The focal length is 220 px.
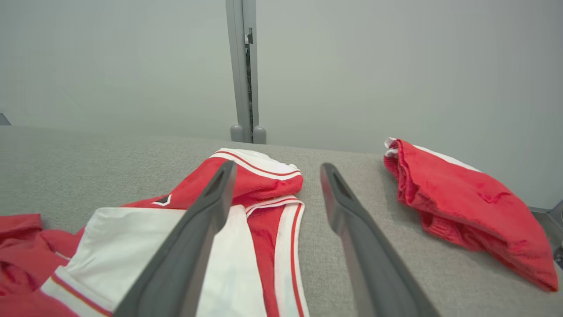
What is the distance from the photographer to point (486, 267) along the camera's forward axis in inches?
7.53

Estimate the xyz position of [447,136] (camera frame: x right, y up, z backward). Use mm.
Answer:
(452, 51, -567)

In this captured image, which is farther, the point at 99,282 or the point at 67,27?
the point at 67,27

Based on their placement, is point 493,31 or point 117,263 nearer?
point 117,263

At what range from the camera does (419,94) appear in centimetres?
51.7

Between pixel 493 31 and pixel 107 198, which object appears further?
pixel 493 31

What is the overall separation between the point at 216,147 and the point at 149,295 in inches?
12.22

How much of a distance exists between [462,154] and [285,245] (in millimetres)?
648

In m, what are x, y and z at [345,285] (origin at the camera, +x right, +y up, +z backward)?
(0.055, -0.108, -0.175)

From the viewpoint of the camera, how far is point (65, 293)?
125 mm

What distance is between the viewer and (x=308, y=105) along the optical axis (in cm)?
57.7

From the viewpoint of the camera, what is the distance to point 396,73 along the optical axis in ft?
1.633

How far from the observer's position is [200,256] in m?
0.066

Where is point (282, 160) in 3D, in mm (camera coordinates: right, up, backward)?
(4, -8, -321)

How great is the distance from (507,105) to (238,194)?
67.6 cm

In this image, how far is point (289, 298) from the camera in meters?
0.165

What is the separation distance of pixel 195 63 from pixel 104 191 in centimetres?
41.0

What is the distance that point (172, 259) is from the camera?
0.200 ft

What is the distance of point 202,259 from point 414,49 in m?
0.573

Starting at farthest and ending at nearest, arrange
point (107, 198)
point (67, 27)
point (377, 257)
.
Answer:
point (67, 27), point (107, 198), point (377, 257)

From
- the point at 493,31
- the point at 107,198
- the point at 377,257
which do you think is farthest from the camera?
the point at 493,31

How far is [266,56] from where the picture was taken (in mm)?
519

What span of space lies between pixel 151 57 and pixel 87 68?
22.0 cm
